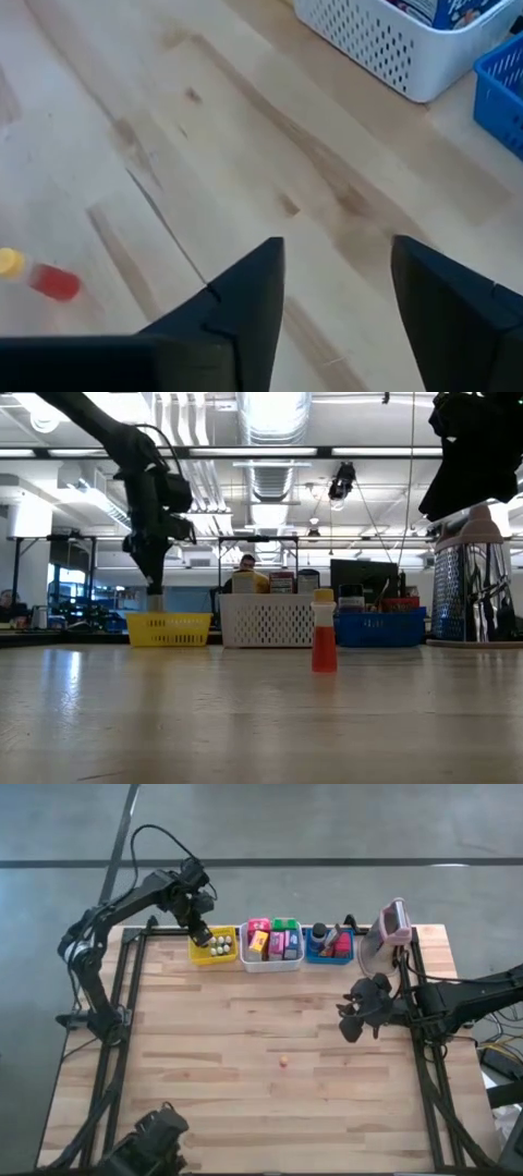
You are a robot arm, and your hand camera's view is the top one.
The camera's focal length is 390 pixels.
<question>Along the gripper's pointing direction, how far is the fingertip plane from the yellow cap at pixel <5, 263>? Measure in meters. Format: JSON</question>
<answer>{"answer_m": 0.096}</answer>
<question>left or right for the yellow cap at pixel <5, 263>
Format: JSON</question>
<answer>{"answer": "left"}</answer>
